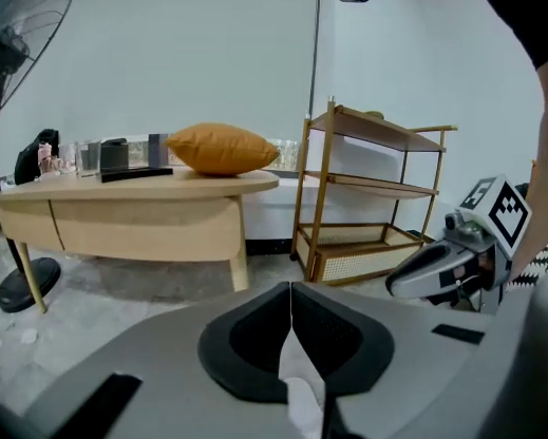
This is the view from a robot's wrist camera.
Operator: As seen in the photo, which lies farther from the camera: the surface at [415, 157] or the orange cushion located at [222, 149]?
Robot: The surface at [415, 157].
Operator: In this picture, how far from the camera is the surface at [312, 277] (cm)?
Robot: Roughly 59.5 cm.
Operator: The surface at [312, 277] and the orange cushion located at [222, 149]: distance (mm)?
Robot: Roughly 541 mm.
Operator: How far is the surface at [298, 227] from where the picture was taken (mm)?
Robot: Roughly 777 mm.
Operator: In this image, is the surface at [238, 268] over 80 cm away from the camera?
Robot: No.
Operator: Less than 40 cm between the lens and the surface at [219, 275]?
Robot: No.
